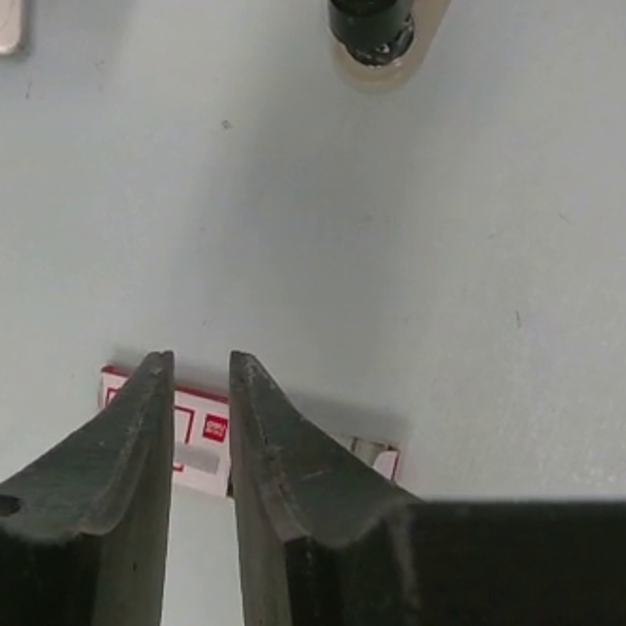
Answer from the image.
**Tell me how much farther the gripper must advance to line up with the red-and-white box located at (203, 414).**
approximately 7 cm

